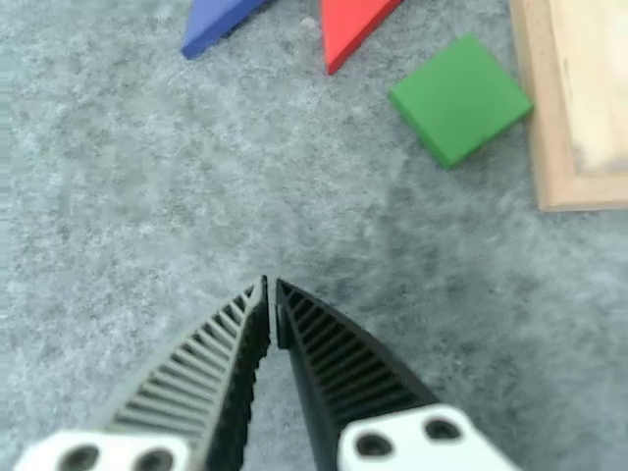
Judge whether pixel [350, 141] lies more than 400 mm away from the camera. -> no
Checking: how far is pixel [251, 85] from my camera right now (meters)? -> Estimated at 0.163 m.
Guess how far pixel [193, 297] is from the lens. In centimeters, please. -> About 15.2 cm.
